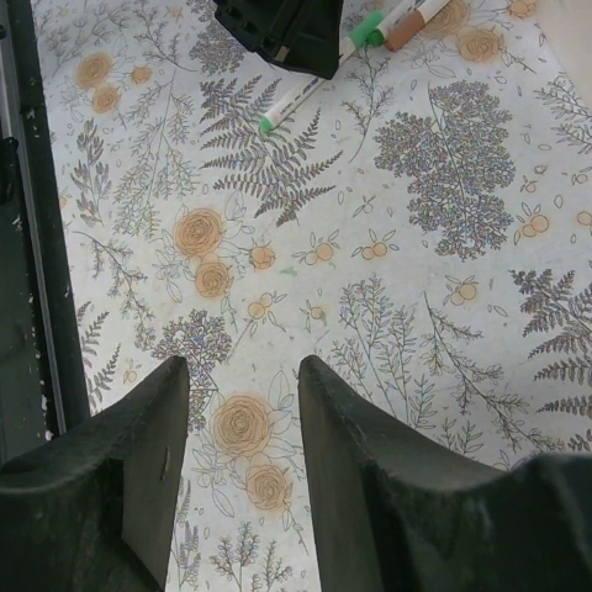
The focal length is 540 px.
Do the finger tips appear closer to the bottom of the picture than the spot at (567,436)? no
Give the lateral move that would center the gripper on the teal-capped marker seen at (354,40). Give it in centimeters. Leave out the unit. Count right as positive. 8.3
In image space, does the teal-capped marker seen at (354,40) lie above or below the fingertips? above
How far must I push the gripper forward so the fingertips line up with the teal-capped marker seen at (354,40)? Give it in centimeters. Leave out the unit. 33.1
